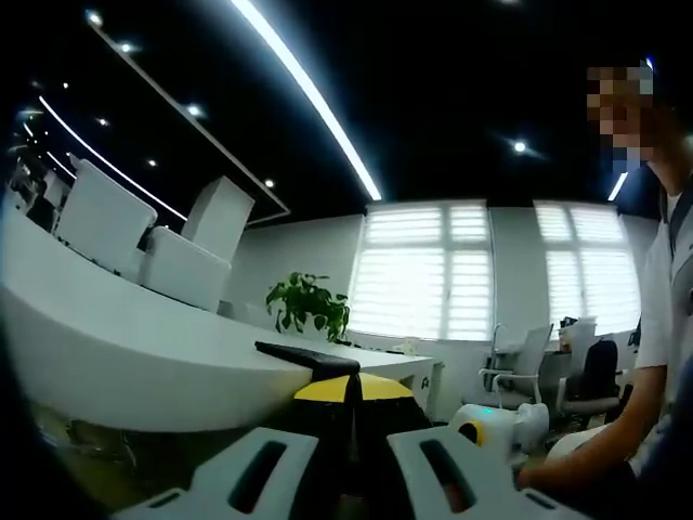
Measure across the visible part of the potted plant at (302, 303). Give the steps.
Real span ~ 41.0 cm
Opposite edges: (265, 297), (348, 312)
Apparent span = sqrt((348 - 265)**2 + (312 - 297)**2) = 84 px
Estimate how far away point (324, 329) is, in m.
1.010
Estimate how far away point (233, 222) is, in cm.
294.6
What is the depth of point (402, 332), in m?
2.347
